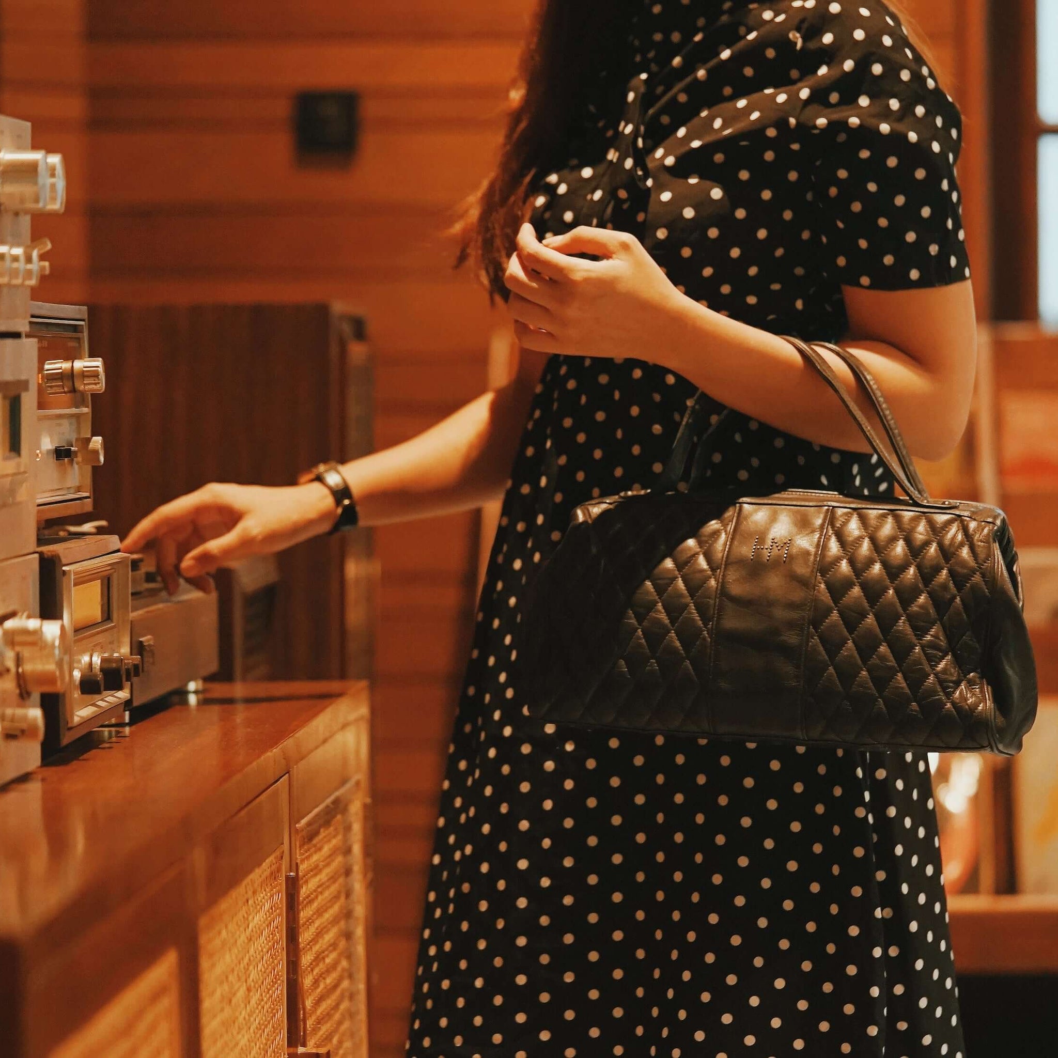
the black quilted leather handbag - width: 0.33 m
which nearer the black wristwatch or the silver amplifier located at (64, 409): the silver amplifier
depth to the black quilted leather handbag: 1.41 m
